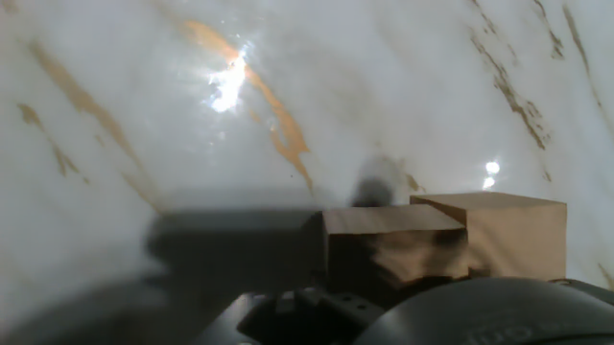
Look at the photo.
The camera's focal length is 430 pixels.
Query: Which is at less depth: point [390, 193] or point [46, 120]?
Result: point [46, 120]
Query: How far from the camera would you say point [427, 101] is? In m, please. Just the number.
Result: 0.263
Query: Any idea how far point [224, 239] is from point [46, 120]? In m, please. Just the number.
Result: 0.106
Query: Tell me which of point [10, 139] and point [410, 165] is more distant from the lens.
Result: point [410, 165]
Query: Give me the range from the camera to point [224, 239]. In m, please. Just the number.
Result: 0.239
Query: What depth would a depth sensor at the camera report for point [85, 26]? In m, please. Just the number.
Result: 0.215
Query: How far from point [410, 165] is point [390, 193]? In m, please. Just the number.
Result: 0.021
